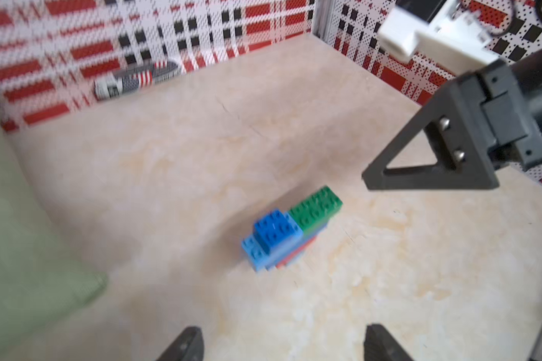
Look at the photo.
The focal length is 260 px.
how wide the blue toy brick at (276,229) is? In mm, please. Tell me briefly.
=> Around 42 mm across.
